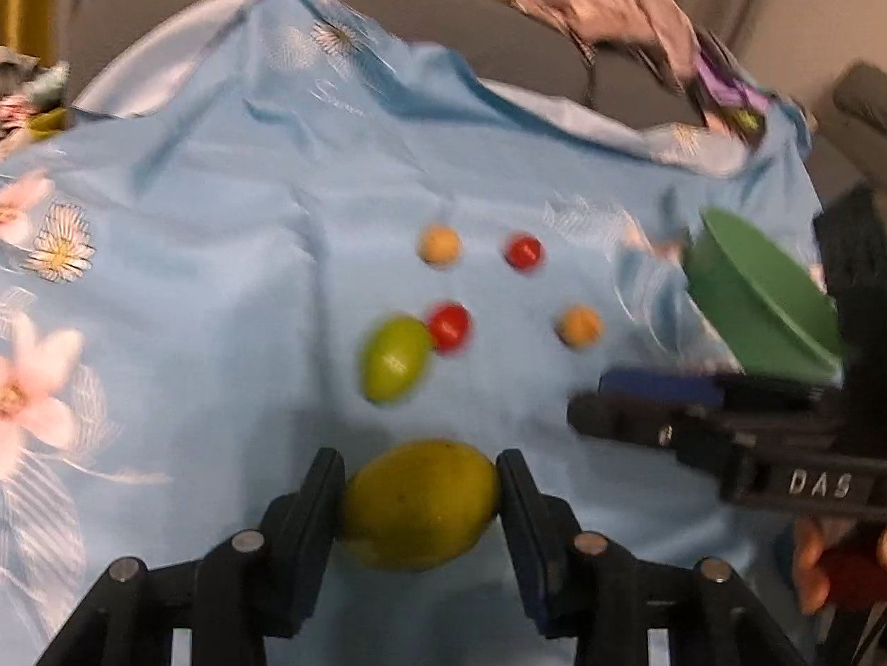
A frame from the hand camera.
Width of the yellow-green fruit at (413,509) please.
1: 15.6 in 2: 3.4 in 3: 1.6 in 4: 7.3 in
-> 3: 1.6 in
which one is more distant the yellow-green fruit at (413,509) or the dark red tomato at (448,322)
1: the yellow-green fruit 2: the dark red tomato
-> 2: the dark red tomato
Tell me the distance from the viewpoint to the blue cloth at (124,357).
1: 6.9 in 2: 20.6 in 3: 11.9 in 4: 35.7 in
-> 1: 6.9 in
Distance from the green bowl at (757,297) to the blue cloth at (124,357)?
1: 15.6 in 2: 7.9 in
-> 1: 15.6 in
